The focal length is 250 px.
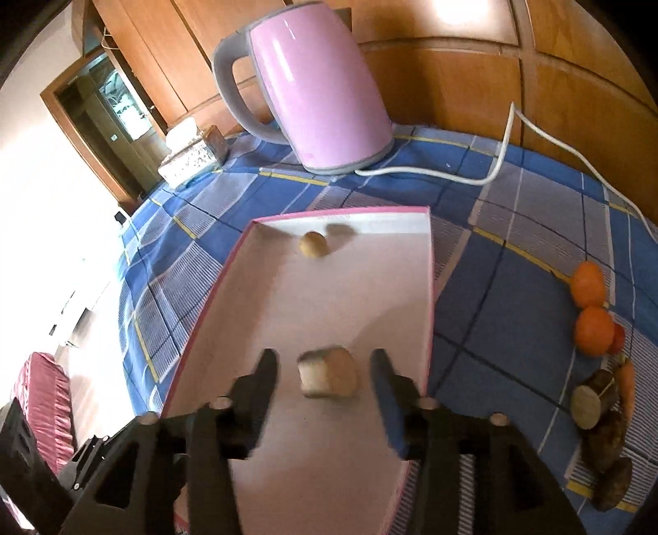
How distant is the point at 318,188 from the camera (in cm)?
30.9

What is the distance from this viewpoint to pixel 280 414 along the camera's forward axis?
166mm

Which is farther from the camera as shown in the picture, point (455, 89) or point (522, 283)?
point (455, 89)

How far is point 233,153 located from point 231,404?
659mm

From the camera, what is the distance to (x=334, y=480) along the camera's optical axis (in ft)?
0.421

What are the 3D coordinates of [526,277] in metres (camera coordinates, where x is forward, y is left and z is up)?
(0.162, -0.170, 0.008)

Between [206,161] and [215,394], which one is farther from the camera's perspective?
[206,161]

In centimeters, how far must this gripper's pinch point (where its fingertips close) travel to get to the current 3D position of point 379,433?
6.6

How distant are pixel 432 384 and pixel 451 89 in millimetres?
404

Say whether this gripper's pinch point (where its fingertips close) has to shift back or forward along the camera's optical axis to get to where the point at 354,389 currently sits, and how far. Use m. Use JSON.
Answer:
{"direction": "forward", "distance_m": 0.022}

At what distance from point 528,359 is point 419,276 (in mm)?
110

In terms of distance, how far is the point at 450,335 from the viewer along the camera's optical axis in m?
0.163

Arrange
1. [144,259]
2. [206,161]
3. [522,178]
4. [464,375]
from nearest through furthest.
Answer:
[464,375], [522,178], [144,259], [206,161]

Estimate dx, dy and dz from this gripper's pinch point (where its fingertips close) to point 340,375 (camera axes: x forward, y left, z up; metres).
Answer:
(0.012, -0.009, -0.015)

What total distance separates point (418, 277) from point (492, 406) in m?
0.114

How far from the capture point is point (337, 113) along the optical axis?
0.816ft

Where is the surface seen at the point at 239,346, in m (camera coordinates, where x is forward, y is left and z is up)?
(0.212, 0.075, -0.053)

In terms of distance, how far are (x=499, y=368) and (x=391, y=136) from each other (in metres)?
0.308

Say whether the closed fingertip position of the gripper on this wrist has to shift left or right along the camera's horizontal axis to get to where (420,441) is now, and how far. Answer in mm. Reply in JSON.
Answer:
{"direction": "right", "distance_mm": 29}

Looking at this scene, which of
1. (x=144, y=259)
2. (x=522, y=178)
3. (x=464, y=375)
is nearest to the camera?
(x=464, y=375)

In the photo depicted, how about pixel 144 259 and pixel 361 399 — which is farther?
pixel 144 259

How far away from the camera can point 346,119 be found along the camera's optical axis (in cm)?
25.4

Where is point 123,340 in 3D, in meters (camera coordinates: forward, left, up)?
(0.335, 0.351, -0.094)

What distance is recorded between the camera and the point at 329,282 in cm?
21.9

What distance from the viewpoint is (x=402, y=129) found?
33.5 cm

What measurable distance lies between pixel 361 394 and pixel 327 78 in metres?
0.313

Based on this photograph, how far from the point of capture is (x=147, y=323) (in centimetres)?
28.5
